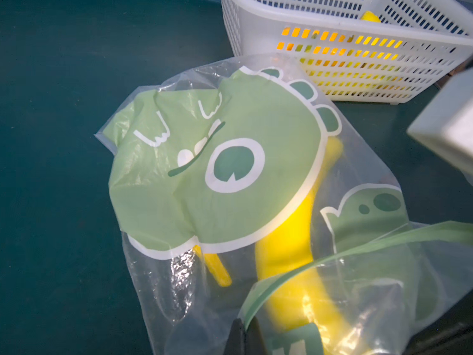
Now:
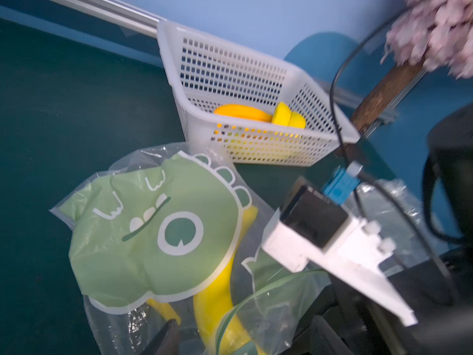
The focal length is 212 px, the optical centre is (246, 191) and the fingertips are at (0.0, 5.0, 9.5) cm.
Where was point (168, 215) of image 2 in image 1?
[221, 143]
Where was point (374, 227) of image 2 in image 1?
out of view
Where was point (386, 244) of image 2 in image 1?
out of view
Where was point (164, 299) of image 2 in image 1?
[212, 249]
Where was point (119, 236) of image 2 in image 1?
[164, 169]
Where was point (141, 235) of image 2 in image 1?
[190, 170]
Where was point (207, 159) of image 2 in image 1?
[278, 72]
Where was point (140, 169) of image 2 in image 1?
[192, 89]
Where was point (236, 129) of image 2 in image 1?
[308, 38]
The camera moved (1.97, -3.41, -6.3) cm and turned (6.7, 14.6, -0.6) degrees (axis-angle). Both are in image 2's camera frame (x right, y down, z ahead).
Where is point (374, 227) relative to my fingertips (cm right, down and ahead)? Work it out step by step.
Same point in image 1: out of view, so can't triangulate
Estimated depth ≈ 11.5 cm
Right of the camera ≈ 7.0 cm
Down from the camera ≈ 1.8 cm
Offset = (right, down, depth) − fingertips = (7.0, 1.8, 11.5) − (0.0, 5.0, 9.5) = (7.0, -3.2, 2.0) cm
Between the fingers? no
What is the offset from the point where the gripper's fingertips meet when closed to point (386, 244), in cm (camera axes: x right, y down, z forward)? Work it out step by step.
Same point in image 1: out of view, so can't triangulate
Estimated depth ≈ 11.7 cm
Right of the camera ≈ 7.8 cm
Down from the camera ≈ 2.7 cm
Offset = (right, down, depth) − fingertips = (7.8, 2.7, 11.7) − (0.0, 5.0, 9.5) = (7.8, -2.3, 2.2) cm
Between the fingers? no
